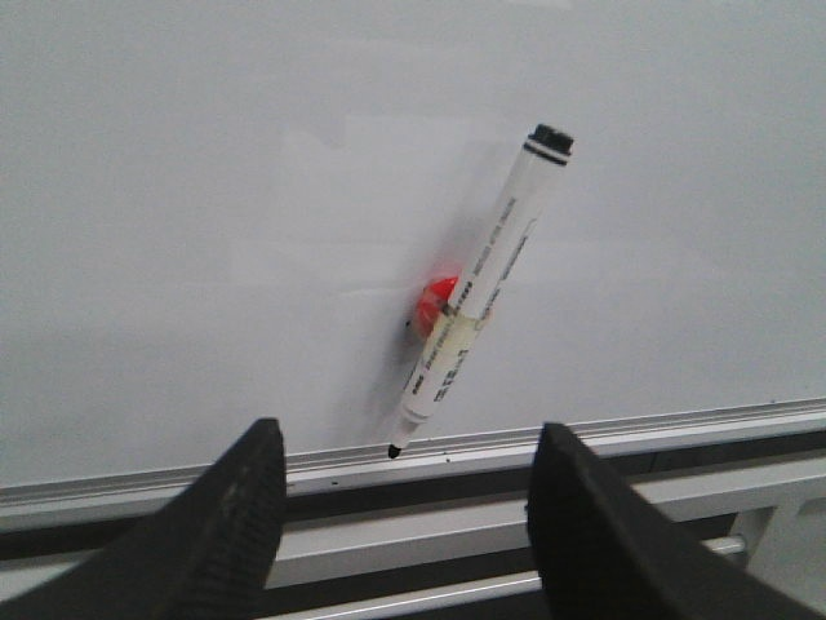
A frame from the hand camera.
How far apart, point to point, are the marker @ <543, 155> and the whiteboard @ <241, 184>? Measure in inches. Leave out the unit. 3.8
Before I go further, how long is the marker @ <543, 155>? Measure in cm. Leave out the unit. 13.5
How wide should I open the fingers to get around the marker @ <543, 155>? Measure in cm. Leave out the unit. 1.4
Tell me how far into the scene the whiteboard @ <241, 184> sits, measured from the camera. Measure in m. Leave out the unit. 0.204
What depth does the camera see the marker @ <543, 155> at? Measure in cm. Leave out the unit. 19.7
